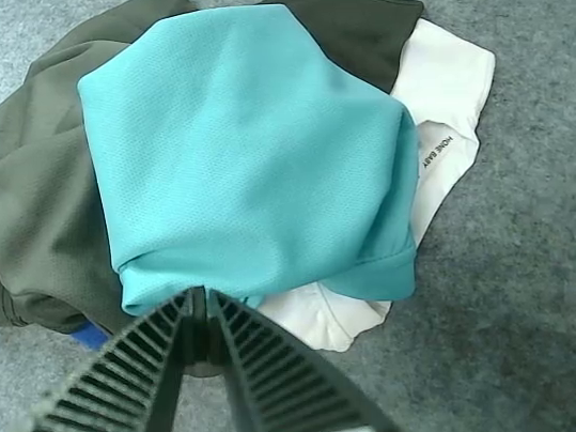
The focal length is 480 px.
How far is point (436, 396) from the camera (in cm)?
25.6
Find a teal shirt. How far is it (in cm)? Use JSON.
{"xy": [257, 168], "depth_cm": 20.6}
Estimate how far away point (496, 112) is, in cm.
30.4
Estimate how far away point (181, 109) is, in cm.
21.5
